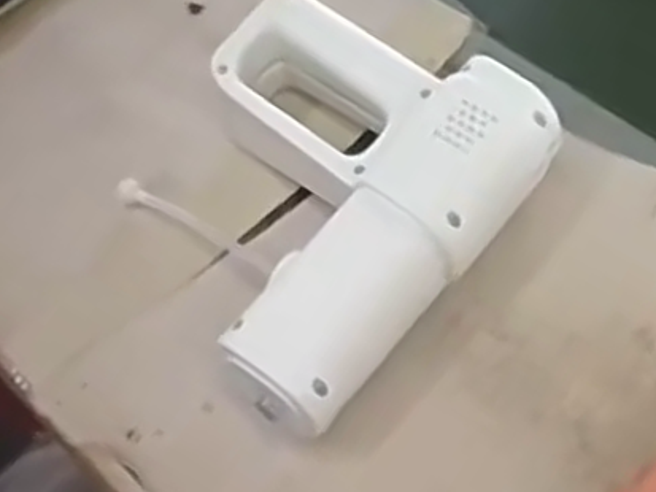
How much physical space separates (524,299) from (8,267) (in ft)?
0.995

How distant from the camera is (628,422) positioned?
51.3 centimetres

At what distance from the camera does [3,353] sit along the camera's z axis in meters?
0.552

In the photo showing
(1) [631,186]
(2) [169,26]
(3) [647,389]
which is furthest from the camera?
(2) [169,26]

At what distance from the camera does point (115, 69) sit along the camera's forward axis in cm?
68.6

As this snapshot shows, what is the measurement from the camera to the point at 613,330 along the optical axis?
1.764 ft

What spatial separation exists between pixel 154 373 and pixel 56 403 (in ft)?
0.166

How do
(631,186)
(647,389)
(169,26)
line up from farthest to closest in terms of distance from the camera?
1. (169,26)
2. (631,186)
3. (647,389)

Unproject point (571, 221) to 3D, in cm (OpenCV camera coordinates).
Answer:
(12.9, -1.3, 56.5)

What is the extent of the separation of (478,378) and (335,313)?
83 millimetres

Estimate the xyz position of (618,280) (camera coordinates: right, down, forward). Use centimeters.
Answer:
(14.9, 1.7, 55.0)

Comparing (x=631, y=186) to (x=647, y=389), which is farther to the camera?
(x=631, y=186)

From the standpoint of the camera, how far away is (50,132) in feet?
2.214

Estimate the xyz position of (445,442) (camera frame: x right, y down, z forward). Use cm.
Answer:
(5.6, 9.3, 51.2)

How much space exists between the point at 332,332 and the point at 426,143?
11.4 cm

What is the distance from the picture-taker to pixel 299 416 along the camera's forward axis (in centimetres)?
49.8

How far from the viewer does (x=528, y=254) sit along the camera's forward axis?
21.93 inches

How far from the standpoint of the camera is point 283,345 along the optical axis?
0.493 meters

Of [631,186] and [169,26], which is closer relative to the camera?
[631,186]

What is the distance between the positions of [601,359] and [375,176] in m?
0.144

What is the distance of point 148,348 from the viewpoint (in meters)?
0.554

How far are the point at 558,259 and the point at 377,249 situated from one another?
0.343 ft
